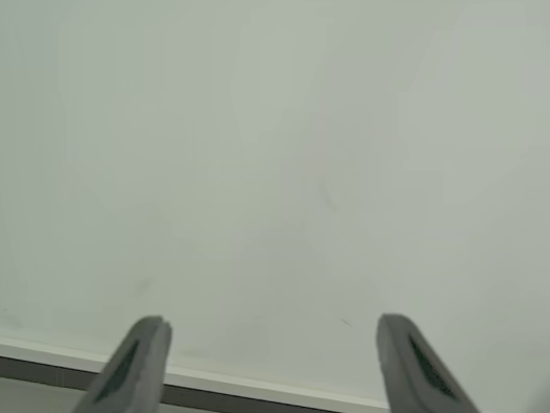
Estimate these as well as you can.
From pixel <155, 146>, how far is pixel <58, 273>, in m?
Around 0.215 m

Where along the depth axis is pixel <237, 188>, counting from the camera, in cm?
Around 60.3 cm

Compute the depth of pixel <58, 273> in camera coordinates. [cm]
Around 63.8 cm

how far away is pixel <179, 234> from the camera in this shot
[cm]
Around 62.1 cm

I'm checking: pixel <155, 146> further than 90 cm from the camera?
No

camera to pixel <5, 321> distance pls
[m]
Around 0.662 m

